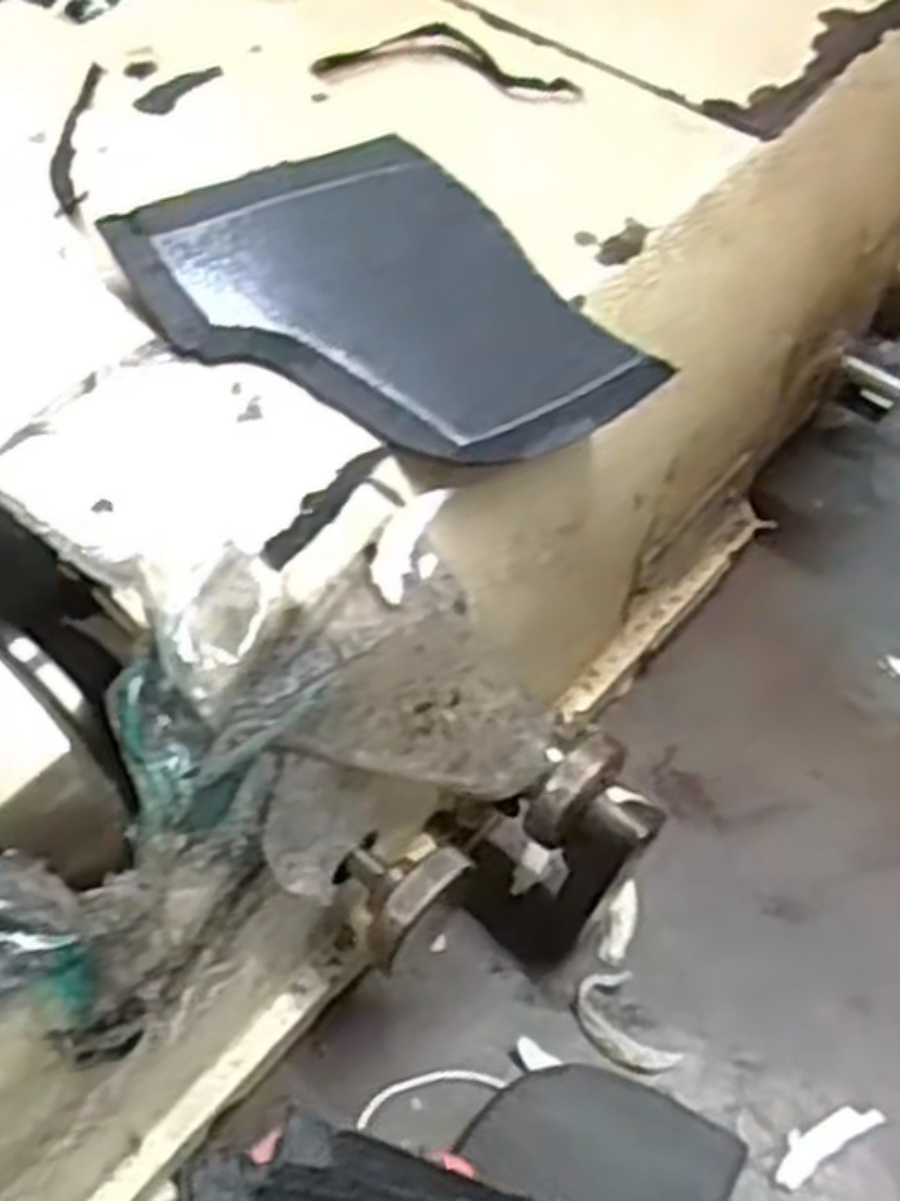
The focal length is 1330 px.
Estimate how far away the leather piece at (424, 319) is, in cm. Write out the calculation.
Edge pixels: (101, 221), (673, 373)
Actual size ≈ 14.1 cm
Size in pixels = √((673 − 101)² + (373 − 221)²) = 592 px
Depth = focal length × actual size ÷ size in pixels = 1330 × 14.1 ÷ 592 = 31.7 cm
